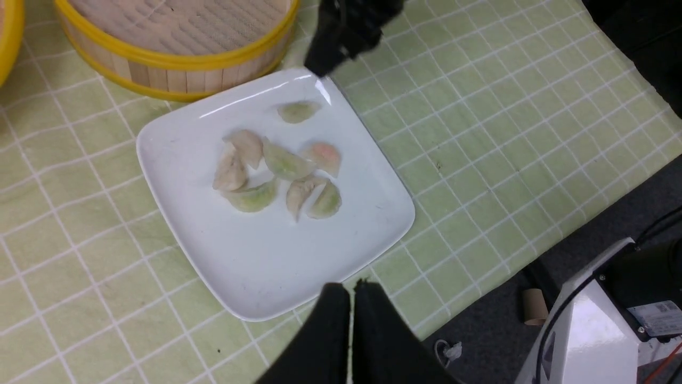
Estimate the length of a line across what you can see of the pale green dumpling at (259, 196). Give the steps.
Physical size ≈ 4.8 cm
Endpoints: (231, 204), (276, 192)
Size in pixels = √((276 - 231)² + (204 - 192)²) = 47 px
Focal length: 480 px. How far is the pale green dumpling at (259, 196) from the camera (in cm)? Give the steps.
Distance from the camera = focal length · physical size / size in pixels = 480 · 4.8 / 47 = 49.0 cm
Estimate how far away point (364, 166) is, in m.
0.548
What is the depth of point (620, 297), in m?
0.545
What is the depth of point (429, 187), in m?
0.570
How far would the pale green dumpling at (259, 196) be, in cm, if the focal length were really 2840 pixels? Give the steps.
Distance from the camera = focal length · physical size / size in pixels = 2840 · 4.8 / 47 = 290.0 cm
